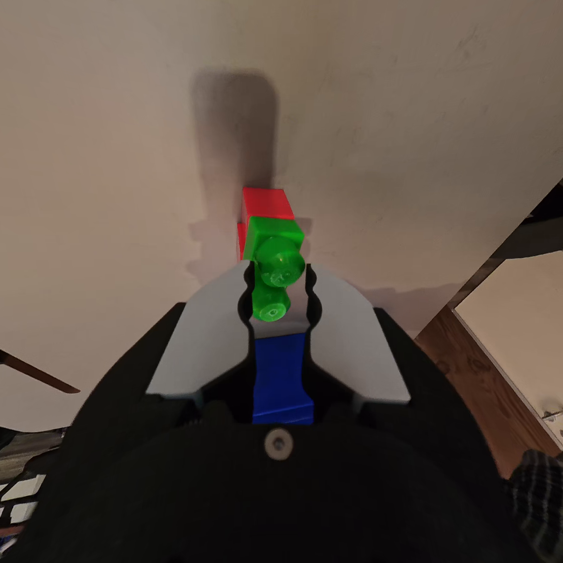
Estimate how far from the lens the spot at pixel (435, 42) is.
13.1 centimetres
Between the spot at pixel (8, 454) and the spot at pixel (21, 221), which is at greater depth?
the spot at pixel (8, 454)
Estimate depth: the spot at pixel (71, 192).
15.4 centimetres
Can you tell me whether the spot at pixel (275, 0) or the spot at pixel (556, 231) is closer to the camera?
the spot at pixel (275, 0)
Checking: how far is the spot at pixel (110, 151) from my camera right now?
14.1 centimetres
